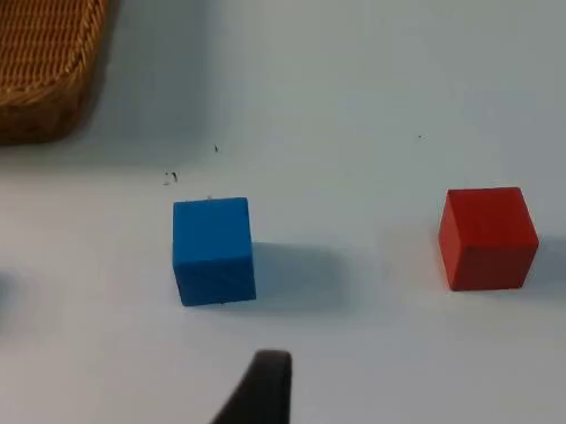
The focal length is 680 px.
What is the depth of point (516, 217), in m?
0.446
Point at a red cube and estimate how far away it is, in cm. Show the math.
Location: (487, 238)
Edge pixels: (486, 189), (490, 290)
Apparent size = √((490 - 486)² + (290 - 189)²) = 101 px
Physical size ≈ 6.9 cm
Distance = focal length × physical size / apparent size = 680 × 6.9 / 101 = 46.5 cm
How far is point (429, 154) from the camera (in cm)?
55.7
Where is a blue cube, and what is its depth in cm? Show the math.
Location: (212, 249)
Edge pixels: (207, 200), (216, 303)
Apparent size = √((216 - 207)² + (303 - 200)²) = 103 px
Physical size ≈ 6.9 cm
Distance = focal length × physical size / apparent size = 680 × 6.9 / 103 = 45.6 cm
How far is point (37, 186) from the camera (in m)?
0.531
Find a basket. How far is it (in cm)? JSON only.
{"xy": [29, 52], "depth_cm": 62.8}
